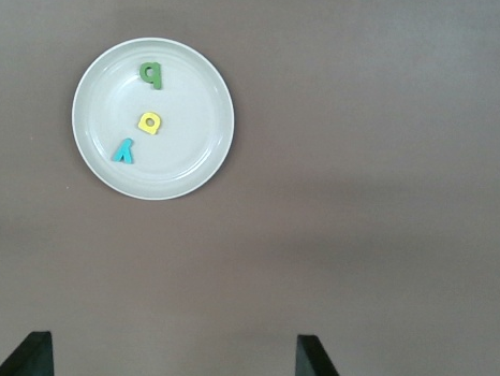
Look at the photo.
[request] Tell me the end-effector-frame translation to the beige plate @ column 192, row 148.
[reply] Left: 0.1 inches, then up: 2.9 inches, then forward: 15.2 inches
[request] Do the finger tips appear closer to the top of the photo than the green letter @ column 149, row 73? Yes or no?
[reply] No
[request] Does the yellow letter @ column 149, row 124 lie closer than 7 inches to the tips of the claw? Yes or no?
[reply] No
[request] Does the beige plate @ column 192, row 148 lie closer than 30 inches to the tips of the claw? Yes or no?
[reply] Yes
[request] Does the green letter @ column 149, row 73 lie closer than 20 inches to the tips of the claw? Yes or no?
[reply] Yes
